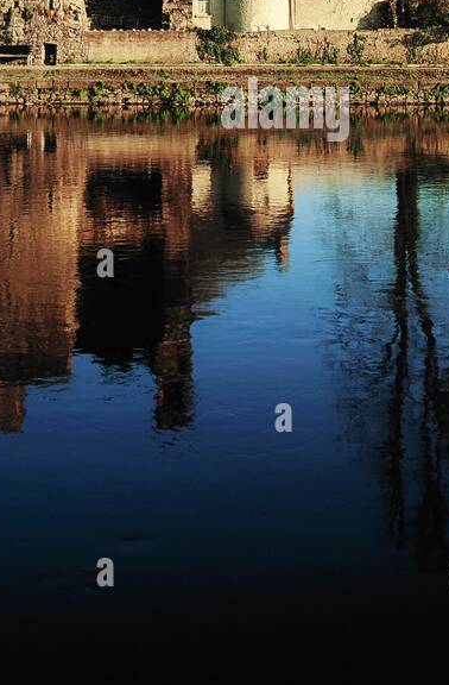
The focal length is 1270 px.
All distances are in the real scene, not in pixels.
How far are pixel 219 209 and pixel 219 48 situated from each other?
30.8m

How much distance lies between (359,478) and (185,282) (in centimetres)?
664

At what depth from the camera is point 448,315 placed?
42.5 feet

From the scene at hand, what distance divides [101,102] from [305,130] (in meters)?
8.66

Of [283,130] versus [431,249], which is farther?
[283,130]

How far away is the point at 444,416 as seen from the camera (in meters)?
9.74

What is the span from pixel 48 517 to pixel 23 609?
1162mm

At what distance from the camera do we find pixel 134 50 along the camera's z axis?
5019 centimetres

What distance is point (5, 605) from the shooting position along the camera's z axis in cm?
693

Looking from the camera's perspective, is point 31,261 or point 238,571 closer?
point 238,571

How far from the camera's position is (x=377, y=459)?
8.84 meters

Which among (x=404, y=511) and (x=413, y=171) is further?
(x=413, y=171)

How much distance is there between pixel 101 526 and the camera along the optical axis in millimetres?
7870

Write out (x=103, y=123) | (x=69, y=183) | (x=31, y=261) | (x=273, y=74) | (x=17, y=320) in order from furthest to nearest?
1. (x=273, y=74)
2. (x=103, y=123)
3. (x=69, y=183)
4. (x=31, y=261)
5. (x=17, y=320)

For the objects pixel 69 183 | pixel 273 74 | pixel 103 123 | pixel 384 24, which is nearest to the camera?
pixel 69 183

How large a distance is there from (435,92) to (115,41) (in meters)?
13.8

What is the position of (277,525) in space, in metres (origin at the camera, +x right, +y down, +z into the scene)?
(0.32, 1.08, 7.80)

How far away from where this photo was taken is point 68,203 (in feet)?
68.4

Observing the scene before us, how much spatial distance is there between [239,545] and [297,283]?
743 cm

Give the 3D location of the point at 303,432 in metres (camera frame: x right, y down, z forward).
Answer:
(0.58, 0.65, 9.44)

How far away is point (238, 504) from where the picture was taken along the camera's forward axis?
8.12 m

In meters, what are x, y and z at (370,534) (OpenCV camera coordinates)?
(0.86, 1.11, 7.64)

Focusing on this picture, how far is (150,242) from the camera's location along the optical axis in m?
17.4
